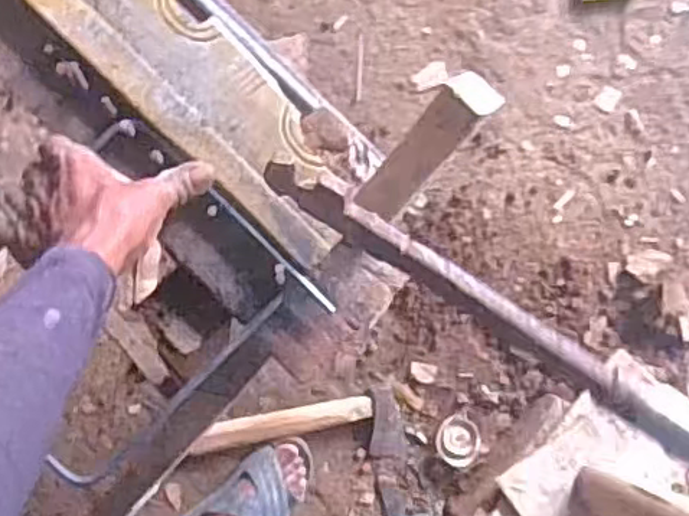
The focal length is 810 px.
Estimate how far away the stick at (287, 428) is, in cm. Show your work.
Edge pixels: (189, 446), (372, 409)
Physical size ~ 30.6 cm
Apparent size = sqrt((372 - 189)**2 + (446 - 409)**2) = 187 px
Depth = focal length * physical size / apparent size = 810 * 30.6 / 187 = 132.5 cm
